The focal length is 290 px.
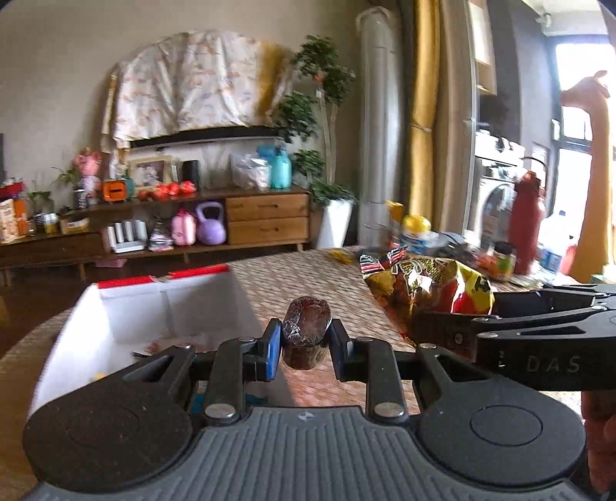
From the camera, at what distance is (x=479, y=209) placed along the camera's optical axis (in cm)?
163.2

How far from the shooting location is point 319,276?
59.2 cm

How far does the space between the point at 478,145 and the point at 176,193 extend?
1908 millimetres

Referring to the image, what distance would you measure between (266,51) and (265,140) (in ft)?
2.049

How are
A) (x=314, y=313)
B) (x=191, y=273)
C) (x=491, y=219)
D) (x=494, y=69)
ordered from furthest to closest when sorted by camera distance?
(x=494, y=69), (x=491, y=219), (x=191, y=273), (x=314, y=313)

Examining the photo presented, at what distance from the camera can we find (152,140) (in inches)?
61.98

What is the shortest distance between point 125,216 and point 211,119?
0.829 meters

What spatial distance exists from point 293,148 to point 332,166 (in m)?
0.280

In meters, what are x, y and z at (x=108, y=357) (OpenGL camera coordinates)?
(-0.273, -0.138, -0.314)

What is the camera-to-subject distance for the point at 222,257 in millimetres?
1842

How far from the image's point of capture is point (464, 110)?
1.350m

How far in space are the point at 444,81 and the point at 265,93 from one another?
1.125 meters

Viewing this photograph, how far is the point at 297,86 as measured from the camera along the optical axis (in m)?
1.626

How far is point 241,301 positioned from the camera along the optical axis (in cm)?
34.1

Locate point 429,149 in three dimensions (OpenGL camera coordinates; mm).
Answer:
(769, 665, -1580)

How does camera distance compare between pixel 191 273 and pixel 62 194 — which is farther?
pixel 62 194

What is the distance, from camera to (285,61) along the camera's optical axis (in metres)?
1.559

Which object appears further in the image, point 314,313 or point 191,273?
point 191,273

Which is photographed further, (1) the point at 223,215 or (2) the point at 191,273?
(1) the point at 223,215

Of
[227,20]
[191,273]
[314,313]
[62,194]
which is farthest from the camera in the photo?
[62,194]

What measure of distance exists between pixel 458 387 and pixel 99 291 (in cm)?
40.6

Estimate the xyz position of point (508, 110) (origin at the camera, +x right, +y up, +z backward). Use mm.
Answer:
(1655, 1192, -1686)

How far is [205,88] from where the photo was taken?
1.473 meters
